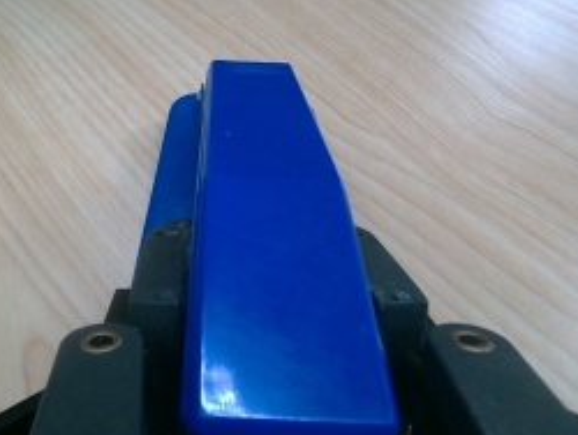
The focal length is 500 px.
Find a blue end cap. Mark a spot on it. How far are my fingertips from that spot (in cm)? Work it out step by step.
Where the fingertips would meet: pixel (256, 267), depth ≈ 11.2 cm
Blue end cap: pixel (287, 396), depth ≈ 6.2 cm
Ahead = object depth − fingertip depth = 6.2 − 11.2 = -5.0 cm
Right of the fingertips ≈ 0.0 cm
Down from the fingertips ≈ 1.3 cm
Total distance = √(ahead² + right² + down²) = √((-5.0)² + 0.0² + 1.3²) = 5.2 cm
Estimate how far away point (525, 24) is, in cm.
23.1
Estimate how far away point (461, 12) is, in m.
0.234
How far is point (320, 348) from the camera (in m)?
0.067
